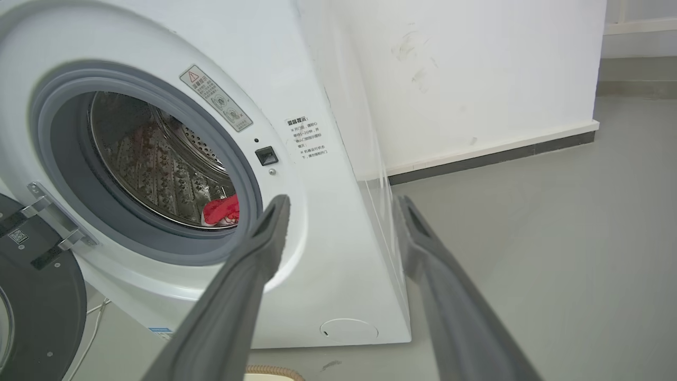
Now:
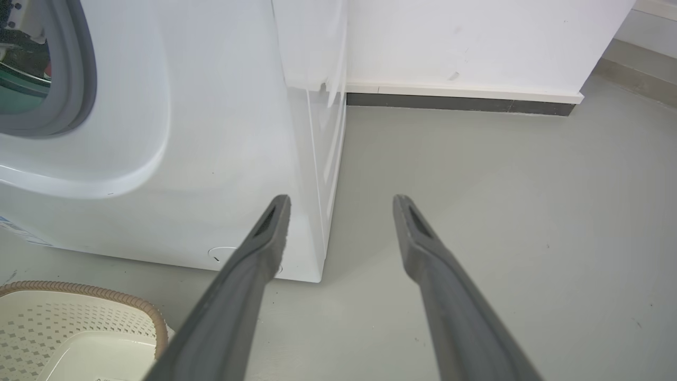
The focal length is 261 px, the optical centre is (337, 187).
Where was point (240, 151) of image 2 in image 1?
[344, 247]
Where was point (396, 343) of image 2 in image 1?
out of view
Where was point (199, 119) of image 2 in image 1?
[321, 235]
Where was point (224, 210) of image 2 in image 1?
[333, 288]
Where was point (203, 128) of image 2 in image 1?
[323, 239]
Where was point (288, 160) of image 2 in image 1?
[372, 246]
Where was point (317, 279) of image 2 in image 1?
[408, 338]
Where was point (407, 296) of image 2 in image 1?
hidden
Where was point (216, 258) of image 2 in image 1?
[325, 332]
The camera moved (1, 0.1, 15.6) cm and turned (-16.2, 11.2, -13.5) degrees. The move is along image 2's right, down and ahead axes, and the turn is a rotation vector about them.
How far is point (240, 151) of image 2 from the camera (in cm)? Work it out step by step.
In image 1: (344, 247)
Lens distortion: small
Without the rotation = (344, 247) rotated by (16.2, -11.2, 13.5) degrees = (288, 167)
Shift in x = 288 - 240 = 48 px
Pixels from centre = 288 - 337 = -49 px
Depth = (focal length * move right - pixels from centre * move ahead) / shift = (261 * 1 - (-49) * 15.6) / 48 = (261 - (-764.4)) / 48 = 1025.4 / 48 = 21.4 cm
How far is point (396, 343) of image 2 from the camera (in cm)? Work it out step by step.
In image 1: out of view, so can't triangulate
Estimated depth ≈ 40.6 cm
